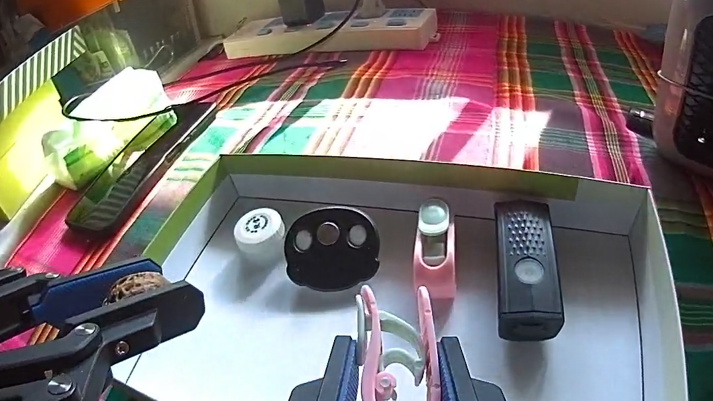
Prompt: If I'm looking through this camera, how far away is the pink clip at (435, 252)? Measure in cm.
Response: 18.6

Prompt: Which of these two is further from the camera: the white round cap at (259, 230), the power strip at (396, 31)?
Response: power strip

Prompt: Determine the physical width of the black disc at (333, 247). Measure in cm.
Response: 4.8

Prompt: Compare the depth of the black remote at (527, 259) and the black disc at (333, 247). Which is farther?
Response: black disc

